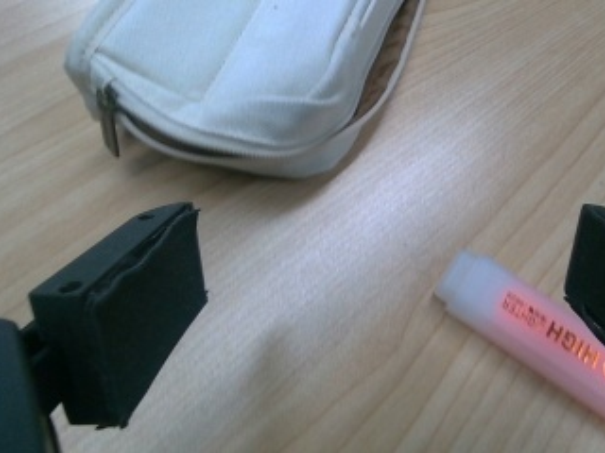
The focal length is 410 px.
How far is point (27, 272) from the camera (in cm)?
15.1
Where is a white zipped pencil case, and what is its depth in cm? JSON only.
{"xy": [242, 76], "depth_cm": 14.9}
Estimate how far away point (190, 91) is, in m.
0.15
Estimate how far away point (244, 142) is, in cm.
14.6
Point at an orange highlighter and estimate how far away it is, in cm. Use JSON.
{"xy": [543, 344], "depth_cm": 14.1}
